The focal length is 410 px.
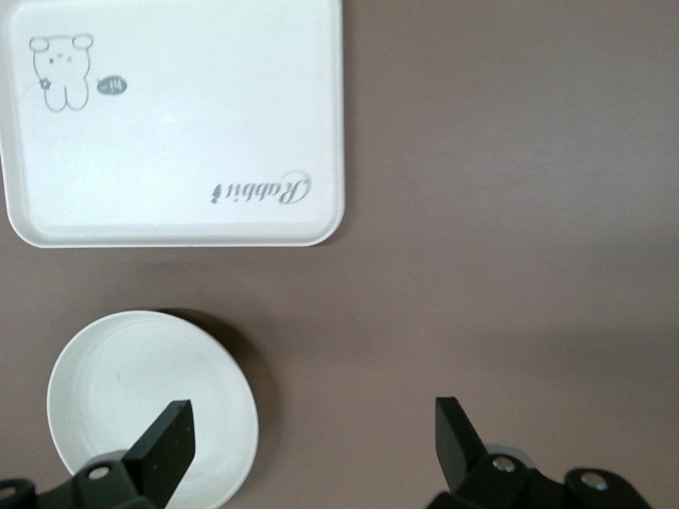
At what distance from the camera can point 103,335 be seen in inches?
14.37

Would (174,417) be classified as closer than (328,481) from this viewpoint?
Yes

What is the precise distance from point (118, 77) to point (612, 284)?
1.456 feet

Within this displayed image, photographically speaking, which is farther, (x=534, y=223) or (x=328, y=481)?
(x=328, y=481)

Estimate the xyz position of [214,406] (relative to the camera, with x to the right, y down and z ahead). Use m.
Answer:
(-0.116, 0.137, 0.371)

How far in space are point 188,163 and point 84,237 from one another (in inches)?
4.73

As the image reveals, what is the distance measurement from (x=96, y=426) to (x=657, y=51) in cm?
56.7

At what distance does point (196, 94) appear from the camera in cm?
34.3

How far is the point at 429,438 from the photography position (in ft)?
1.161

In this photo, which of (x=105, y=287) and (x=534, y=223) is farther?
(x=105, y=287)

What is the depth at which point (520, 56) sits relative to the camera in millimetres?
311

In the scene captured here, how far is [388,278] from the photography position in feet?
1.127

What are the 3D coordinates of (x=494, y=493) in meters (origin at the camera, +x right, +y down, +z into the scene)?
(0.035, 0.054, 0.093)

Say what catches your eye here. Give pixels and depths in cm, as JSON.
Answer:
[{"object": "tray", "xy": [175, 123], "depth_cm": 34.9}, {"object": "plate", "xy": [139, 398], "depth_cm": 38.1}]

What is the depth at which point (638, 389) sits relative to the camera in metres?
0.328

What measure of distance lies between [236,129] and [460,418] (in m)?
0.294

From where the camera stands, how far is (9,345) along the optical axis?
39.6 cm

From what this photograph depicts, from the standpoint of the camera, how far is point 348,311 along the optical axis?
1.152 ft
